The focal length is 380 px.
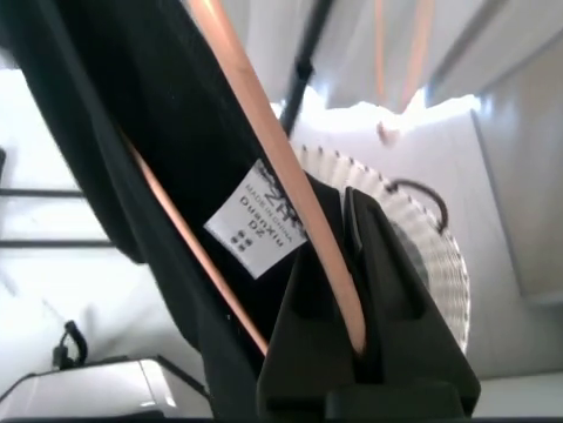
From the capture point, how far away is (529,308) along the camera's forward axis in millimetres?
1234

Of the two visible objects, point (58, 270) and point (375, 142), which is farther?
point (375, 142)

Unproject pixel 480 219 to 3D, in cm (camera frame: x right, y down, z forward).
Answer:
(72.6, 2.8, 132.8)

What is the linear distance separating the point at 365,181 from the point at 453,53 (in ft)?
2.109

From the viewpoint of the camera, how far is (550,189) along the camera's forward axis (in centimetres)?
115.0

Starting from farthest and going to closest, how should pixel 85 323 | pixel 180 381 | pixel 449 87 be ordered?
pixel 449 87 > pixel 85 323 > pixel 180 381

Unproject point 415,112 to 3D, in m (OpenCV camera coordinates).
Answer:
(0.515, -0.379, 1.414)

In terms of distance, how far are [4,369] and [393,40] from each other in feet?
4.311

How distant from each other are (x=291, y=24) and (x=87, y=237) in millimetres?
803

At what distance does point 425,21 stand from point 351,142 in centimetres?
45.4

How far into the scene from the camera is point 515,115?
1.283m

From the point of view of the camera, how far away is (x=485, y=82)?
1.339 metres

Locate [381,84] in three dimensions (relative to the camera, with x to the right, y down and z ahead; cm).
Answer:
(33.1, -41.8, 122.3)

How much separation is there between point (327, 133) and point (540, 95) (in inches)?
28.35

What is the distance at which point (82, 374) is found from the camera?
0.765 meters

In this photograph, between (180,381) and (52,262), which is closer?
(180,381)

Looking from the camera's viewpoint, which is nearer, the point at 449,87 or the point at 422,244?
the point at 422,244

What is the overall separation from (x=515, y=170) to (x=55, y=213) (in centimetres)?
147.1

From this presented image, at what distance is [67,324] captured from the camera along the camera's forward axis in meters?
0.960

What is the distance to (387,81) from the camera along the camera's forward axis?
1.219 metres

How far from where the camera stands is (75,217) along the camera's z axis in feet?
3.578

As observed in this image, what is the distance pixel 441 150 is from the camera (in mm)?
1390

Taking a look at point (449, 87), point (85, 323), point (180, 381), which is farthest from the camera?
point (449, 87)
